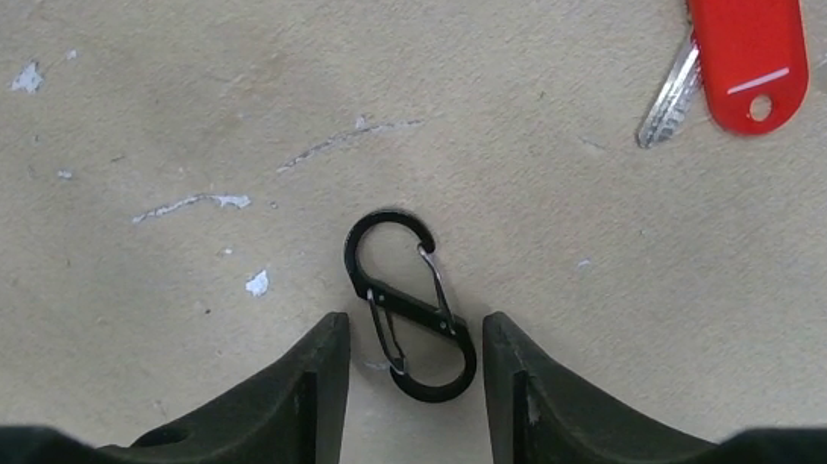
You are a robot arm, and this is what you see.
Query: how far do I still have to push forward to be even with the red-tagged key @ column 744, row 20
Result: Approximately 3.8 cm.
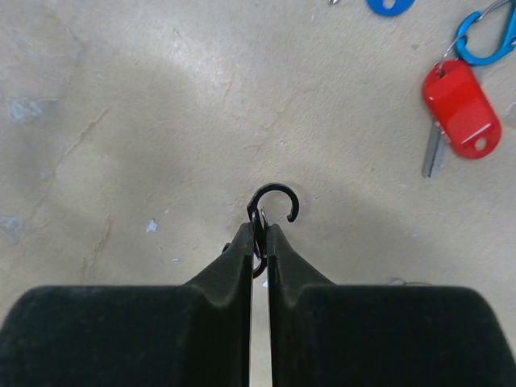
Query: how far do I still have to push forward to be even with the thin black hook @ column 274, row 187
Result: Approximately 2.4 cm.
